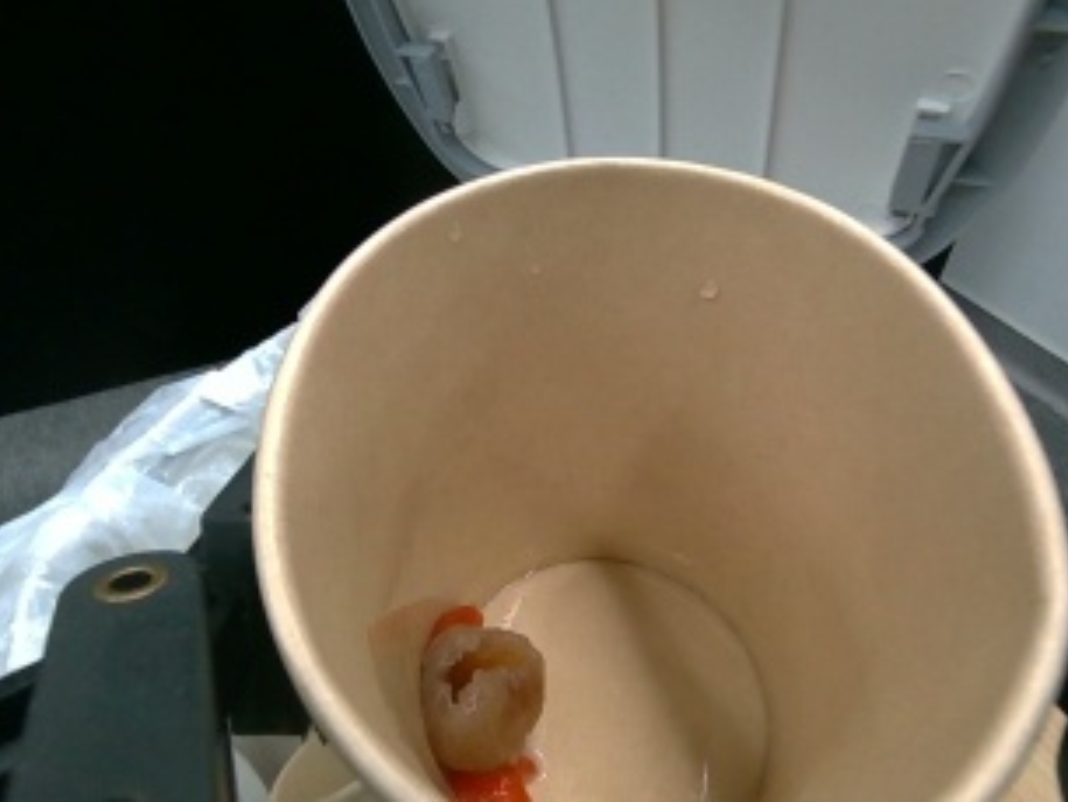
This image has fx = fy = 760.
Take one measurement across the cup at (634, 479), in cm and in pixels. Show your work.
Real size ≈ 7.5 cm
Opposite edges: (257, 479), (1052, 479)
Size in pixels = 1052 - 257 = 795 px
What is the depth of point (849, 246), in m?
0.09
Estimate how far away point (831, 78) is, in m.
0.19
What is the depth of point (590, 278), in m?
0.12
